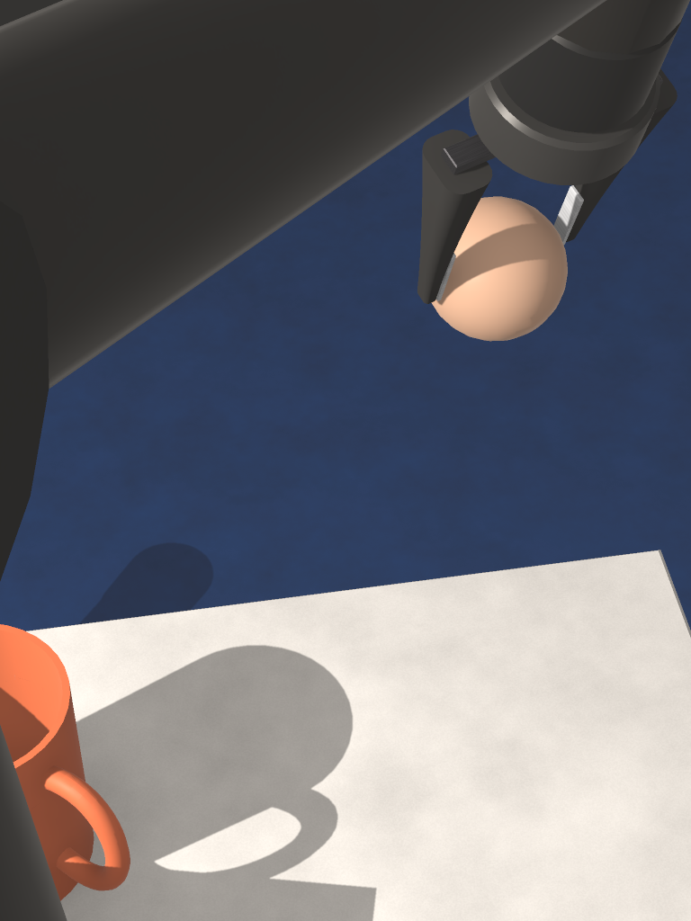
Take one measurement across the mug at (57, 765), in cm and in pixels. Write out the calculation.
Real size ≈ 11.4 cm
Edge pixels: (10, 626), (100, 890)
Apparent size = √((100 − 10)² + (890 − 626)²) = 279 px
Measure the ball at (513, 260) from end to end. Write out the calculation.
Real size ≈ 6.4 cm
Edge pixels: (480, 338), (536, 209)
Apparent size = √((536 − 480)² + (338 − 209)²) = 141 px
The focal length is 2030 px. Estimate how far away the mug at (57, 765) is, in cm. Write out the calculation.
Depth = focal length × real size ÷ apparent size = 2030 × 11.4 ÷ 279 = 82.9 cm
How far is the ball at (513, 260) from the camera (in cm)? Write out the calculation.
Depth = focal length × real size ÷ apparent size = 2030 × 6.4 ÷ 141 = 92.1 cm
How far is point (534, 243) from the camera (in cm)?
91.1
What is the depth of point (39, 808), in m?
0.81
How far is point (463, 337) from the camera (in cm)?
225.1
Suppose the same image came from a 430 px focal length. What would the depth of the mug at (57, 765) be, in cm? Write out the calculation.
Depth = focal length × real size ÷ apparent size = 430 × 11.4 ÷ 279 = 17.6 cm
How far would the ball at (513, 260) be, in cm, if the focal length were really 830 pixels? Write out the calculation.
Depth = focal length × real size ÷ apparent size = 830 × 6.4 ÷ 141 = 37.7 cm
